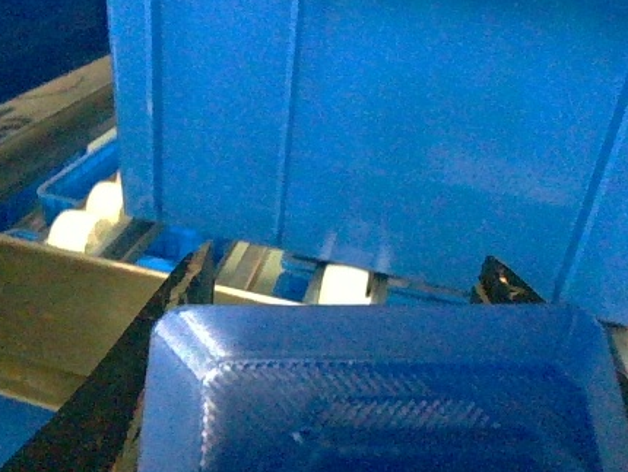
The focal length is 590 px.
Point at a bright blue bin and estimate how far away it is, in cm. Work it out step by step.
Pixel: (336, 396)
Edges: (146, 395), (619, 395)
Span in the image = 619 - 146 = 473 px
Physical span ~ 5.1 cm
Depth = focal length * physical span / span in the image = 590 * 5.1 / 473 = 6.4 cm
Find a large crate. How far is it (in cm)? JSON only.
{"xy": [415, 123], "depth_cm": 25.7}
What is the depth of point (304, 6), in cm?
24.5
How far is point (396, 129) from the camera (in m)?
0.260
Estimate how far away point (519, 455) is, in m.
0.058
